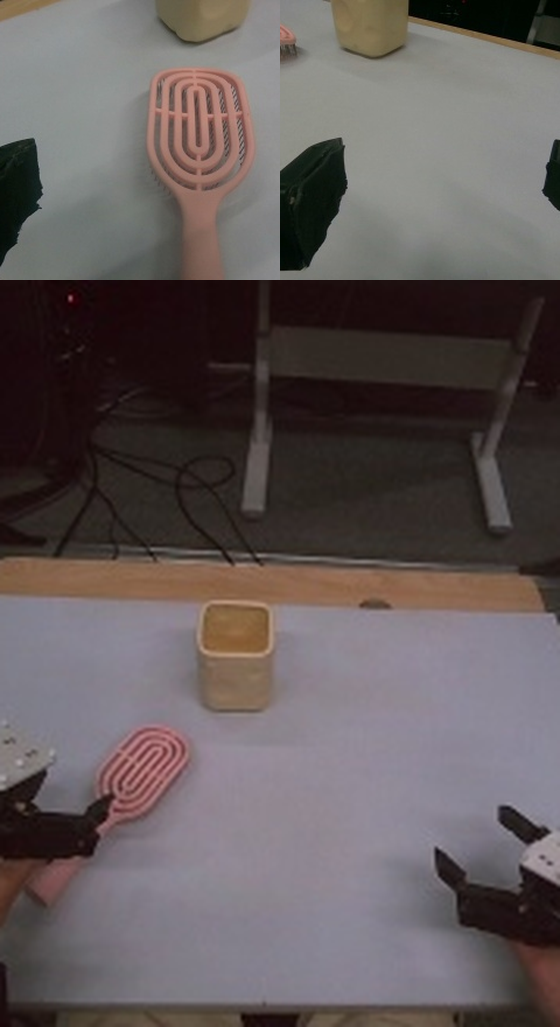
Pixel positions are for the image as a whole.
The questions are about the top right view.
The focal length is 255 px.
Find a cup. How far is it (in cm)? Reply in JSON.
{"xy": [371, 27], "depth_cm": 31.6}
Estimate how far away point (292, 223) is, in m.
0.062
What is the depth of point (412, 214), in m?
0.168
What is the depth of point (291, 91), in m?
0.275
